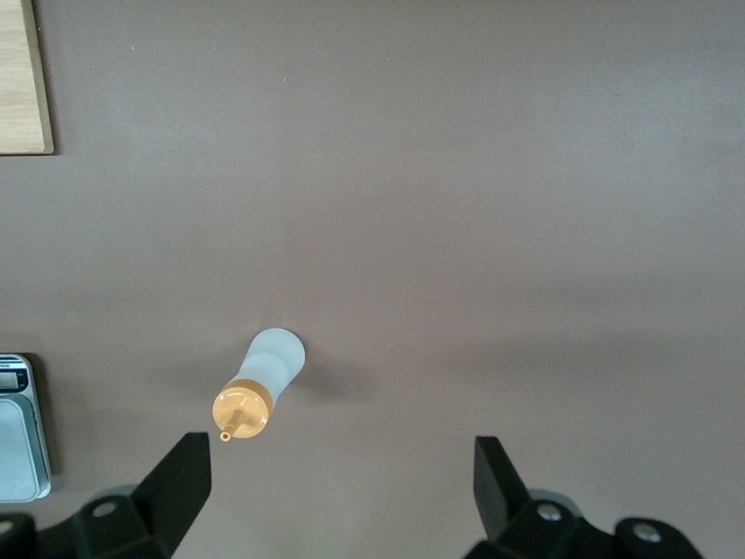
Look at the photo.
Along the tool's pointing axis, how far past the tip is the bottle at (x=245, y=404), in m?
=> 0.246 m
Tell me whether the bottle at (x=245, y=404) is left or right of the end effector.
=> left
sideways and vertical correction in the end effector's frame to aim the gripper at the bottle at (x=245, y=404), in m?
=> left: 0.108 m, then down: 0.083 m
